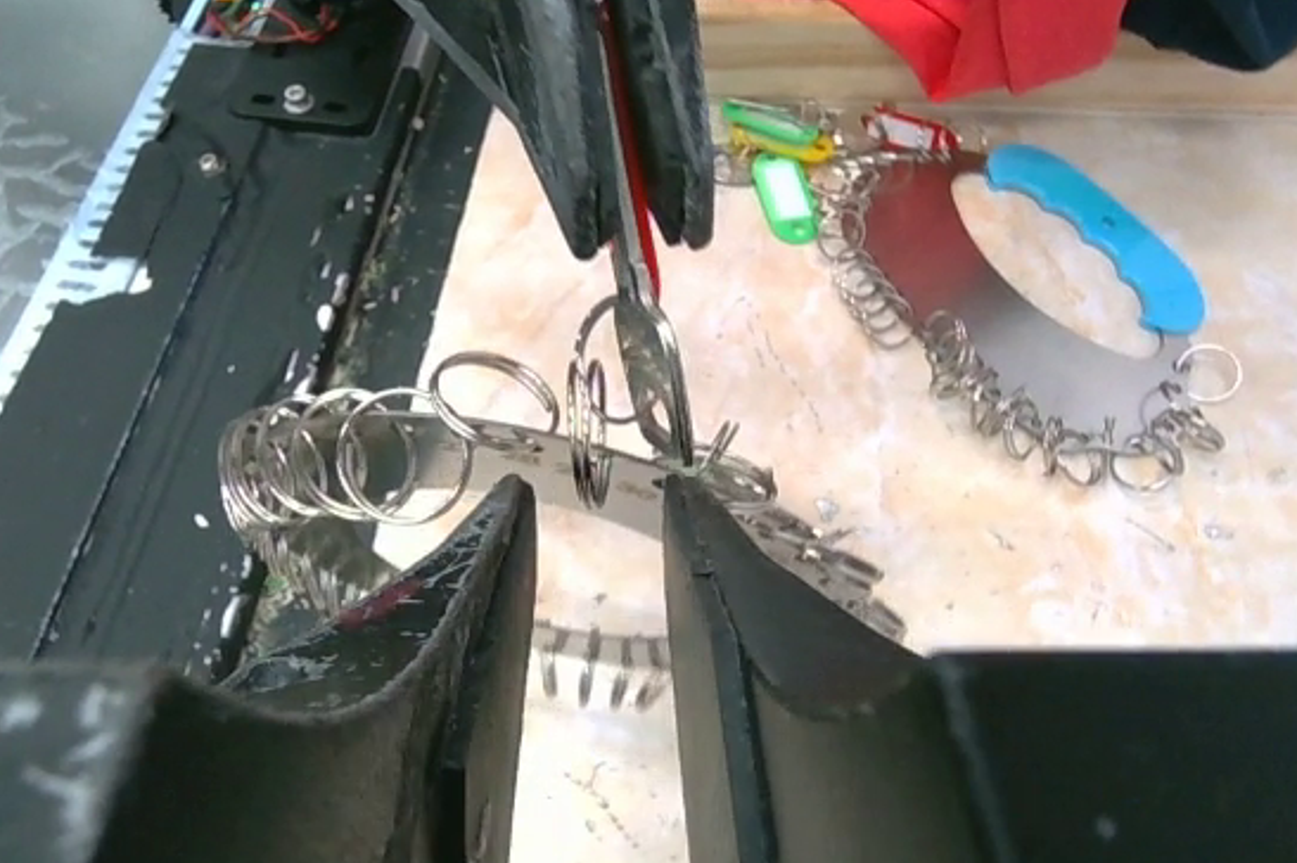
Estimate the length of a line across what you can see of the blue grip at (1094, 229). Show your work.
True span ≈ 11.5 cm
Opposite edges: (1003, 145), (1198, 325)
Span in pixels = √((1198 − 1003)² + (325 − 145)²) = 265 px
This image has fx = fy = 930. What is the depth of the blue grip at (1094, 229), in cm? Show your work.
Depth = focal length × true span ÷ span in pixels = 930 × 11.5 ÷ 265 = 40.4 cm
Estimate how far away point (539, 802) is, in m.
0.297
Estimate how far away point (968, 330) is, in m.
0.381
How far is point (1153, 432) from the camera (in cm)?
36.0
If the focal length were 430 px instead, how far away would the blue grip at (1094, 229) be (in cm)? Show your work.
Depth = focal length × true span ÷ span in pixels = 430 × 11.5 ÷ 265 = 18.7 cm
